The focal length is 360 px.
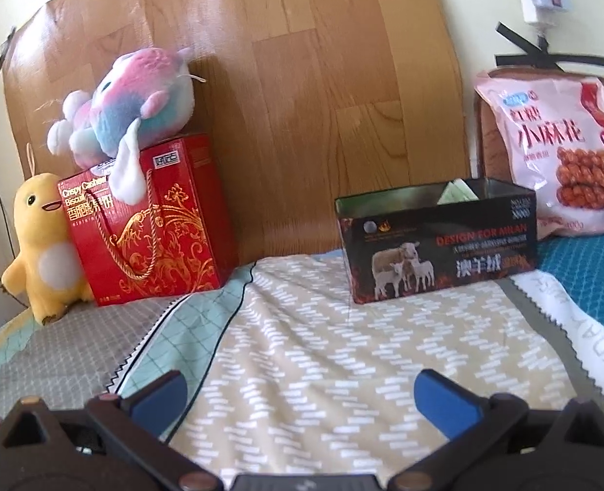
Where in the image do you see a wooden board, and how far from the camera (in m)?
(296, 76), 0.456 m

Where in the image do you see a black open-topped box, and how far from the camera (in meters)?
(438, 241), 0.320 meters

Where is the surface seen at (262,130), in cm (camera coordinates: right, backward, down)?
(-5.5, -49.0, -16.2)

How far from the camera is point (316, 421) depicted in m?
0.208

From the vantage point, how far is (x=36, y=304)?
43.8cm

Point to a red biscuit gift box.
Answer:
(149, 226)

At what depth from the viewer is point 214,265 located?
1.473 ft

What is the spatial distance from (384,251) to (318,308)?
84mm

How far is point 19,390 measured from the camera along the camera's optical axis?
0.284m

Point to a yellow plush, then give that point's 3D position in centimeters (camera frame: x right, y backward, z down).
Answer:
(41, 251), at (-38.0, -43.2, -0.4)

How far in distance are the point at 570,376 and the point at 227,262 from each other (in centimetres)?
42.3

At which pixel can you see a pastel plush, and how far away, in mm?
(126, 99), 352 mm

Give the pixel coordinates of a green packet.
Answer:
(457,192)

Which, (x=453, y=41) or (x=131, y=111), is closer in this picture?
(x=131, y=111)

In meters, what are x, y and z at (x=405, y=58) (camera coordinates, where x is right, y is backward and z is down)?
(0.135, -0.425, -0.253)

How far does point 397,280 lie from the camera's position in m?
0.331

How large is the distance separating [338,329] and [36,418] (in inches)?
10.15

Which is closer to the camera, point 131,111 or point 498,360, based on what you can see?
point 498,360

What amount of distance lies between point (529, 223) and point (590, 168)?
0.156m

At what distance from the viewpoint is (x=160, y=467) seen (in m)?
0.058

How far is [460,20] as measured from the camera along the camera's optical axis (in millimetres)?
414

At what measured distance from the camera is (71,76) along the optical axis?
0.472m

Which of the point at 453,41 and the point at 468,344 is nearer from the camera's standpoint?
the point at 468,344
